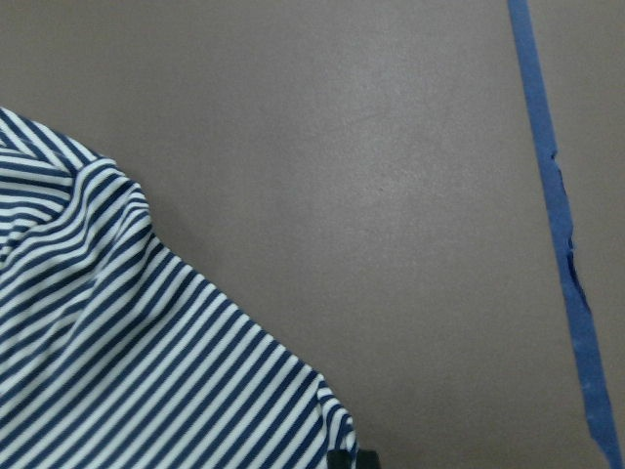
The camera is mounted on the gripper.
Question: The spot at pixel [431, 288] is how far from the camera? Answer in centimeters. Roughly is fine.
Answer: 18 centimetres

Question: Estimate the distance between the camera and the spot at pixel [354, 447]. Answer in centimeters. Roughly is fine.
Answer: 16 centimetres

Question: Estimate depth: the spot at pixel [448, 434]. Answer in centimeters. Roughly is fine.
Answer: 17 centimetres

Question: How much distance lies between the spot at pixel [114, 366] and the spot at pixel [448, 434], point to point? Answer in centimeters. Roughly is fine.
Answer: 13 centimetres

